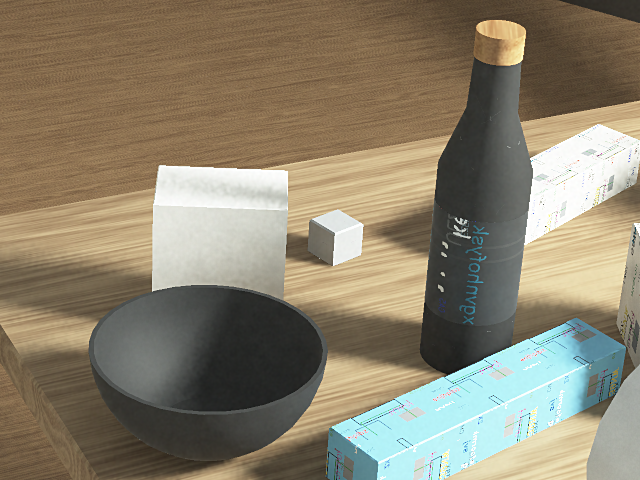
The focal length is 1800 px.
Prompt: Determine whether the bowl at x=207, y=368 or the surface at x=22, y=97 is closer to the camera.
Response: the bowl at x=207, y=368

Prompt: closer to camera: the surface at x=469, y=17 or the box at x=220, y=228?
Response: the box at x=220, y=228

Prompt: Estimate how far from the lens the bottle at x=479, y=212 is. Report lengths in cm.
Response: 110.6 cm

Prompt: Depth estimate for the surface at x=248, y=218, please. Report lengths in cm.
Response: 115.4 cm

